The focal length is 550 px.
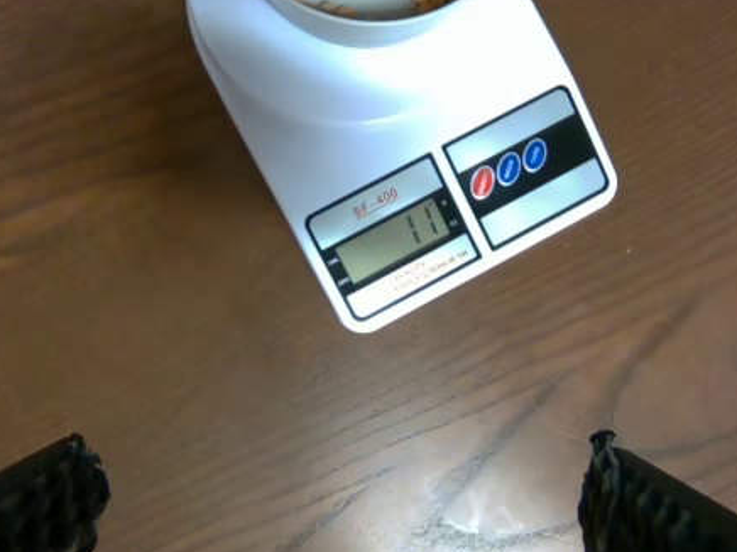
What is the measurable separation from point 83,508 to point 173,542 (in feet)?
0.63

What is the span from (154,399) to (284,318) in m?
0.07

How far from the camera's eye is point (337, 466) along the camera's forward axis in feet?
0.88

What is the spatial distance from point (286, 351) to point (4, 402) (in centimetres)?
13.9

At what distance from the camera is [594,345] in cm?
28.2

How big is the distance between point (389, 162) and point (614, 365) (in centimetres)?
15.4

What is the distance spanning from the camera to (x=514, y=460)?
276 mm

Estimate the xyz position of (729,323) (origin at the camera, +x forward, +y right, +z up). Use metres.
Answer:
(0.289, 0.187, -0.025)

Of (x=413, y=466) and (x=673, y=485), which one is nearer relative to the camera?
(x=673, y=485)

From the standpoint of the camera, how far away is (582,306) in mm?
283

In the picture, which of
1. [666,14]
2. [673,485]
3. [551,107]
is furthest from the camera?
[666,14]

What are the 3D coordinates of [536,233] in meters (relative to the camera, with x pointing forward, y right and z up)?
(0.267, 0.081, 0.020)

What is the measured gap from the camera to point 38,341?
25.9 cm

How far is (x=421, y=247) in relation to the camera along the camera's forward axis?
0.852 ft

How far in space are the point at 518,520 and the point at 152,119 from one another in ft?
0.89

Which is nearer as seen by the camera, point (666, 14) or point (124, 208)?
point (124, 208)

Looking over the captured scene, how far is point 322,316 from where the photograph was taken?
0.27 metres

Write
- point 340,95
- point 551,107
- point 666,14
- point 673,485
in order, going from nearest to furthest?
1. point 673,485
2. point 340,95
3. point 551,107
4. point 666,14

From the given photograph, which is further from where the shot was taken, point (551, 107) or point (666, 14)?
point (666, 14)

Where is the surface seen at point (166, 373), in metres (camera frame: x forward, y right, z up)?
(0.264, -0.099, -0.048)

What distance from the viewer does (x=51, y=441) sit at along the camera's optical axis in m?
0.26

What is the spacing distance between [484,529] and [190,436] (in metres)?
0.15

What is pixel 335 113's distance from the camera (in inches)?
9.65
